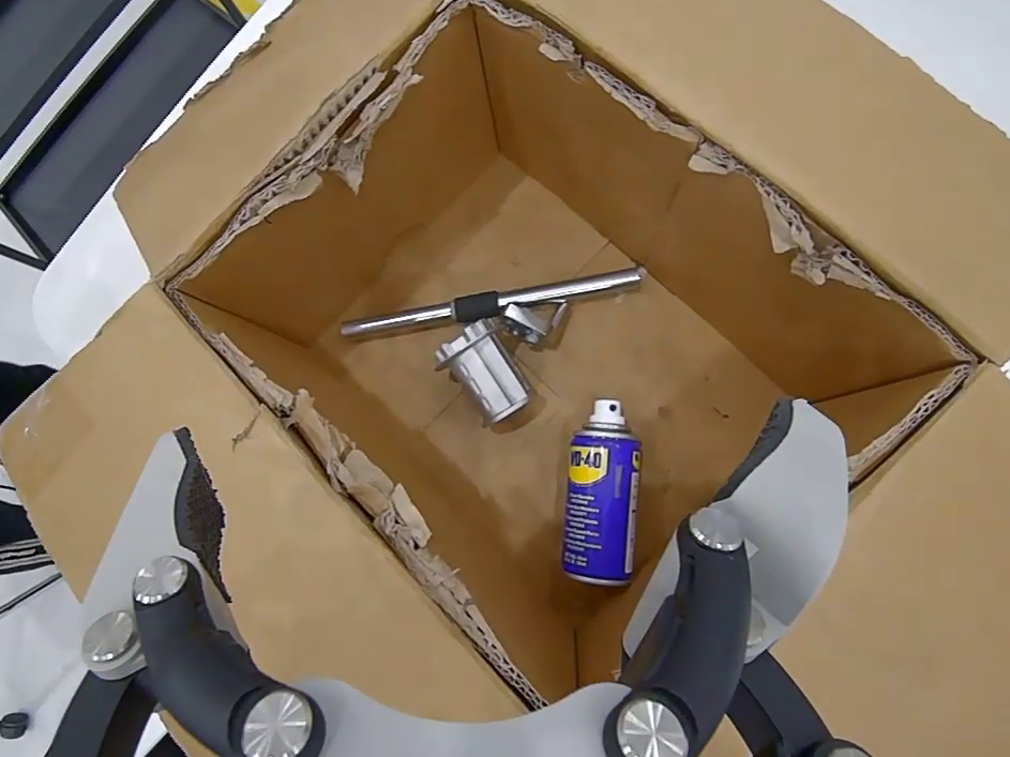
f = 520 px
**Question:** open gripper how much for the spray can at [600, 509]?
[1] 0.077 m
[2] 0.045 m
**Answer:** 2

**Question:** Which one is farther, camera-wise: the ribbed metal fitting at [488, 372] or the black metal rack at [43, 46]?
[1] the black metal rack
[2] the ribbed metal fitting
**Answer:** 1

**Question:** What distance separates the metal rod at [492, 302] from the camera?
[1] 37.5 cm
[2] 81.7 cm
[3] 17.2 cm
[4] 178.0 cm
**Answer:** 1

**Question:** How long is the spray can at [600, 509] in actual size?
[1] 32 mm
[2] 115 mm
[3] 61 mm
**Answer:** 2

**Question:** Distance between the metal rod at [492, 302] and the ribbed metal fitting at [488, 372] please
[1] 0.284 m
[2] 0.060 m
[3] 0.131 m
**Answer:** 2

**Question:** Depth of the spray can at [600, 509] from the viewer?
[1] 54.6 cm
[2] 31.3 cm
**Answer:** 2

